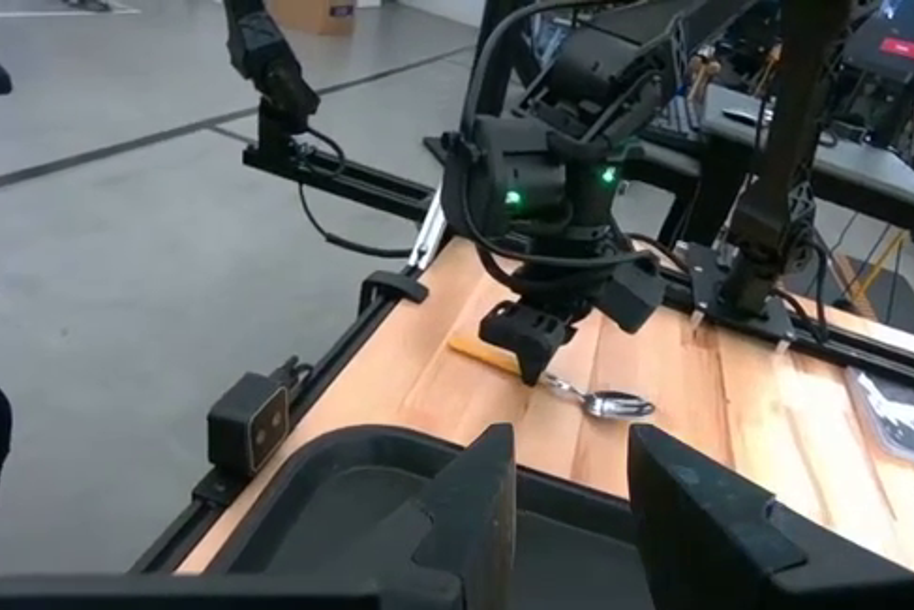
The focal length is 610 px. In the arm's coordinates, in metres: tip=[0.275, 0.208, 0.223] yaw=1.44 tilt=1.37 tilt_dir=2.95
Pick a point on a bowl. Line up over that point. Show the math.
Bowl: at (624, 402)
Where the gripper would land: below the image
Gap right in the image: about 0.145 m
Gap up in the image: about 0.349 m
Image right, in the arm's axes = (cos(yaw), sin(yaw)) = (cos(1.44), sin(1.44)) = (0.130, 0.991)
Image up, in the arm's axes = (-sin(yaw), cos(yaw)) = (-0.991, 0.130)
Move = gap right * image right + gap up * image up = 0.145 * (0.130, 0.991) + 0.349 * (-0.991, 0.130) = (-0.327, 0.189) m
Goal = tip + move = (0.275, 0.208) + (-0.327, 0.189) = (-0.052, 0.397) m
Distance to move = sqrt((-0.327)^2 + 0.189^2) = 0.378 m
Lined up before the move (within 0.02 m)? 0.378 >= 0.02, so no
